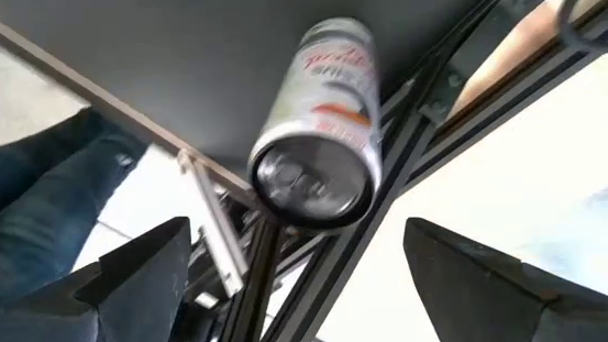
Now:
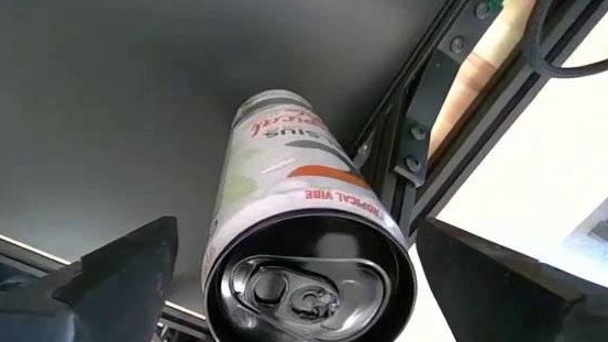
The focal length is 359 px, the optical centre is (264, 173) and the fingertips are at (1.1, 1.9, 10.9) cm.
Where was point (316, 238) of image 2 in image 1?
[321, 151]
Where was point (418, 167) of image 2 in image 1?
[441, 112]
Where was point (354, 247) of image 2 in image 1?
[343, 163]
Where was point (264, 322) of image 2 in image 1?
[281, 195]
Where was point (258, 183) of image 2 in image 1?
[293, 109]
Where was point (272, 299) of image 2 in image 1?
[288, 182]
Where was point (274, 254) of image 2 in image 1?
[294, 155]
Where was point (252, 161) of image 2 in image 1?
[297, 90]
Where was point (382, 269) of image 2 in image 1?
[357, 181]
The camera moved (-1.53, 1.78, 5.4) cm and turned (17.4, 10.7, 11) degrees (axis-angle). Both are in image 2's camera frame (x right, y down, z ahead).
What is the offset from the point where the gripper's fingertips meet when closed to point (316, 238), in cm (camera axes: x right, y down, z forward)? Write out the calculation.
Same point in image 1: (321, 151)
Lens distortion: small
Without the rotation = (321, 151) rotated by (-17.4, -10.7, -11) degrees = (259, 257)
Shift in x = 259 − 316 = -57 px
Pixels from centre = 259 − 264 = -5 px
Depth = (focal length × move right − pixels from centre × move ahead) ÷ shift = (359 × (-1.53) − (-5) × 5.4) ÷ (-57) = (-549.27 − (-27)) ÷ (-57) = -522.27 ÷ (-57) = 9.2 cm
Right of the camera = (x − centre x) × depth ÷ focal length = (316 − 264) × 9.2 ÷ 359 = 1.3 cm
Down from the camera = (y − centre y) × depth ÷ focal length = (238 − 173) × 9.2 ÷ 359 = 1.7 cm
From the fingertips = (right, down, depth) − fingertips = (1.3, 1.7, 9.2) − (1.1, 1.9, 10.9) = (0.2, -0.2, -1.7) cm
Would the fingertips close on that exact spot? yes
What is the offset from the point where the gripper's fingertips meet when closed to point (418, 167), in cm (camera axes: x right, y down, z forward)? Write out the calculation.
Same point in image 1: (441, 112)
Lens distortion: small
Without the rotation = (441, 112) rotated by (-17.4, -10.7, -11) degrees = (358, 198)
Shift in x = 358 − 418 = -60 px
Pixels from centre = 358 − 264 = 94 px
Depth = (focal length × move right − pixels from centre × move ahead) ÷ shift = (359 × (-1.53) − 94 × 5.4) ÷ (-60) = (-549.27 − 507.6) ÷ (-60) = -1056.87 ÷ (-60) = 17.6 cm
Right of the camera = (x − centre x) × depth ÷ focal length = (418 − 264) × 17.6 ÷ 359 = 7.5 cm
Down from the camera = (y − centre y) × depth ÷ focal length = (167 − 173) × 17.6 ÷ 359 = -0.3 cm
From the fingertips = (right, down, depth) − fingertips = (7.5, -0.3, 17.6) − (1.1, 1.9, 10.9) = (6.4, -2.2, 6.7) cm
Would the fingertips close on that exact spot? no
